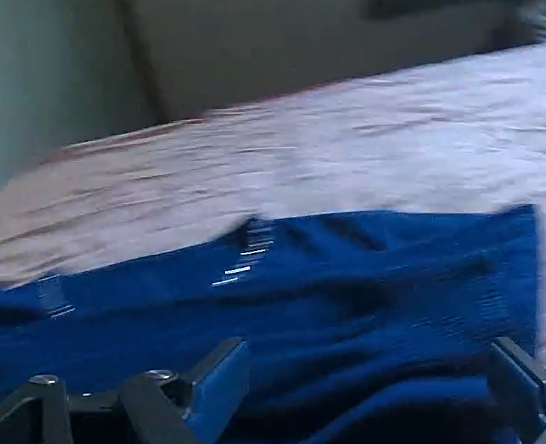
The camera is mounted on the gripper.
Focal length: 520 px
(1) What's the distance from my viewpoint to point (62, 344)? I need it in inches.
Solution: Approximately 11.2 in.
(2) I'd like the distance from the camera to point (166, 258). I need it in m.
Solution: That's 0.368 m.
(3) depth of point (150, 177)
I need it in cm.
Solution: It's about 55.8 cm away.
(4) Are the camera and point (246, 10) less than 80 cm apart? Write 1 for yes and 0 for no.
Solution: 0
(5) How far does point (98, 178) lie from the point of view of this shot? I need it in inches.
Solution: Somewhere near 24.7 in.
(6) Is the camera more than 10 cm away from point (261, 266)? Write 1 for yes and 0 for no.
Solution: 1
